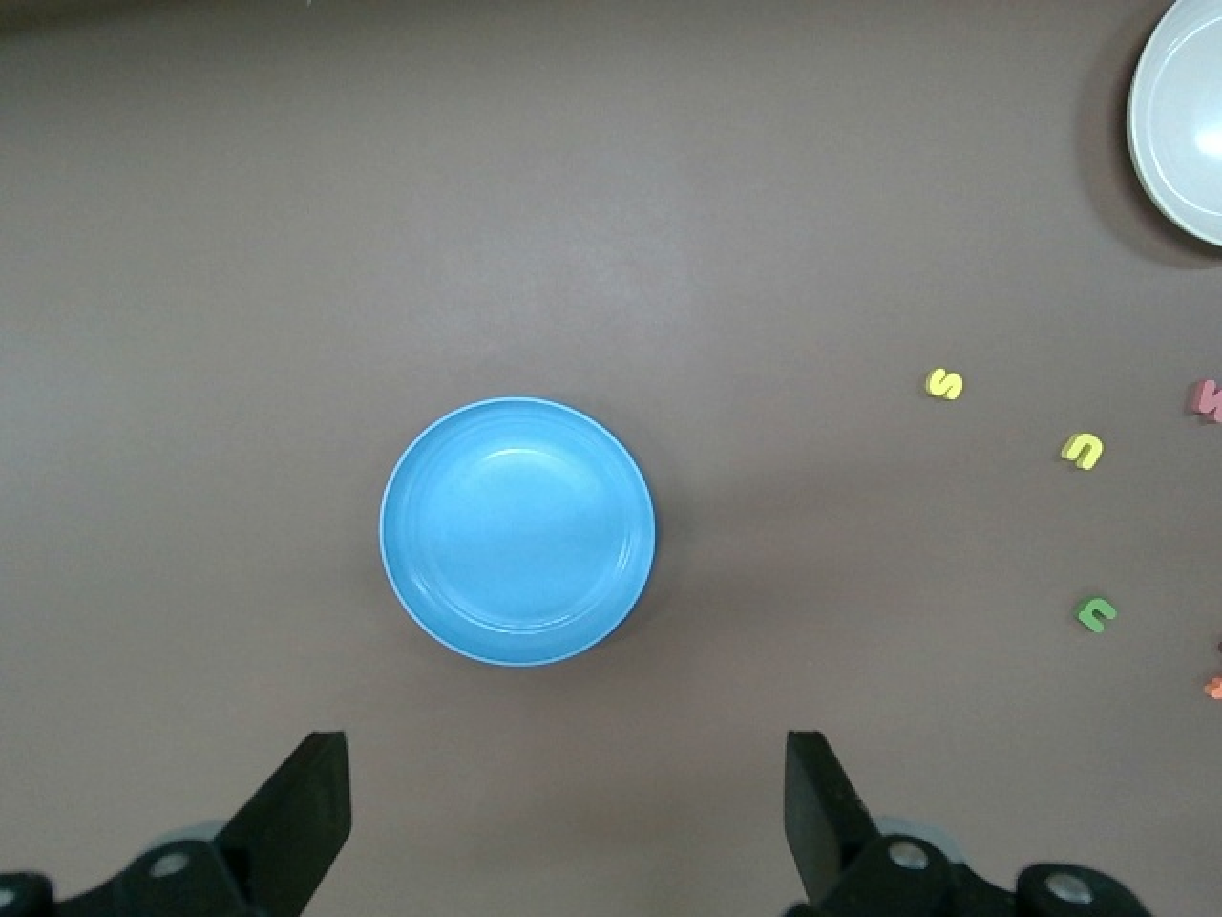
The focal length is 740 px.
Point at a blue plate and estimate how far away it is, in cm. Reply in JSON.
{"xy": [518, 530], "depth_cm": 54.9}
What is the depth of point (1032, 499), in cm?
56.1
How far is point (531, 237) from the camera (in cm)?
53.2
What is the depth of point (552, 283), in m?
0.536
